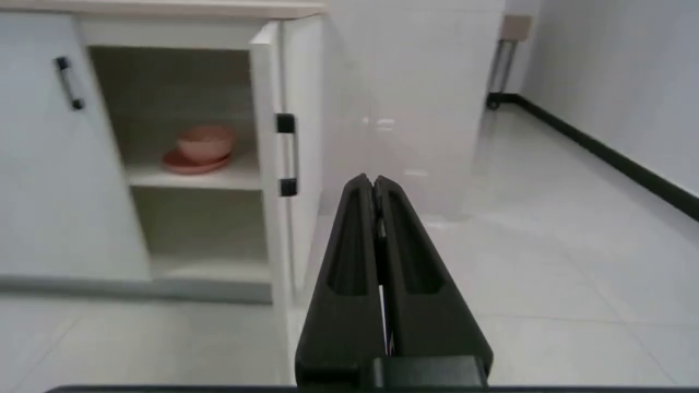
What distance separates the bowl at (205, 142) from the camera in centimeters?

82.4 cm.

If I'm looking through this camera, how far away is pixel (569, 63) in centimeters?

214.1 cm.

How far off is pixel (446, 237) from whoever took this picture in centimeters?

128.4 cm.

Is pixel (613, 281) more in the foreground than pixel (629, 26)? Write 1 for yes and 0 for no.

1

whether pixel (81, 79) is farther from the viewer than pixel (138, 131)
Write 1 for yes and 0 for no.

0

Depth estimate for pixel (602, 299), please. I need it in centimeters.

104.0 cm.

